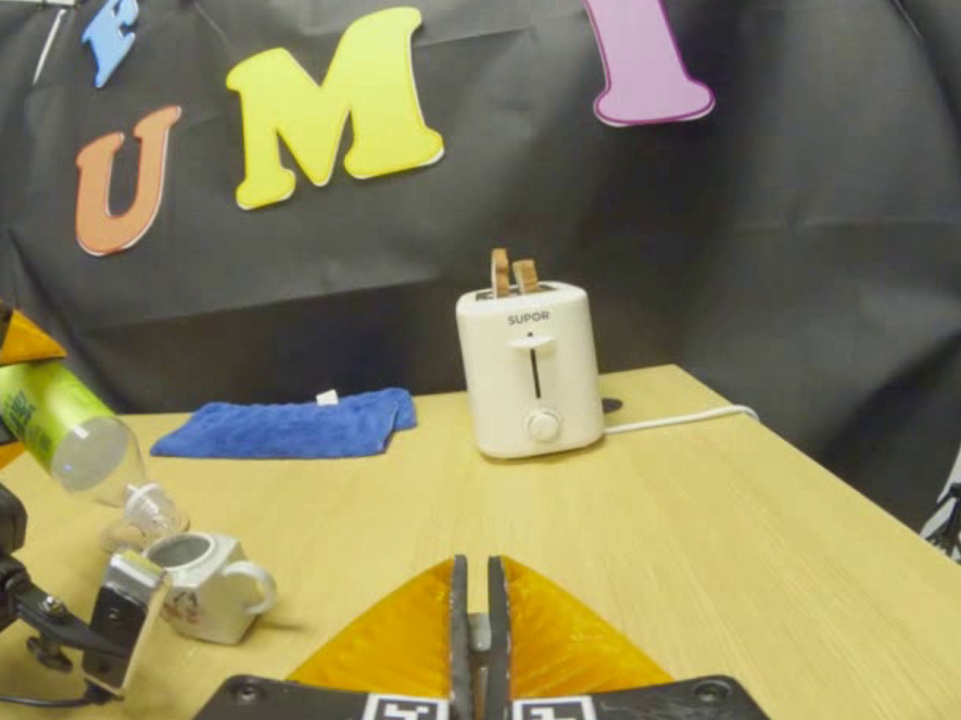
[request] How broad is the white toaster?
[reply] about 11.9 cm
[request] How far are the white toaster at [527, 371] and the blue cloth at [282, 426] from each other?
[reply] about 34.5 cm
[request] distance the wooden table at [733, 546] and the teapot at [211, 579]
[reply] about 29.7 cm
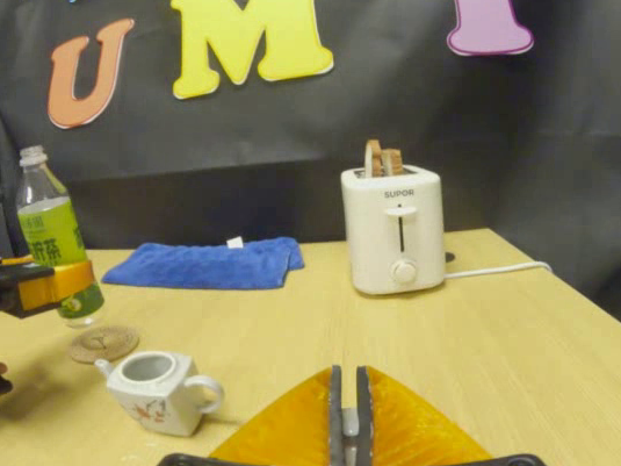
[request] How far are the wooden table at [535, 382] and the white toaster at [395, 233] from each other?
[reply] about 25.6 cm
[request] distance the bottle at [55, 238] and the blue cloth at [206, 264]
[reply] about 35.0 cm
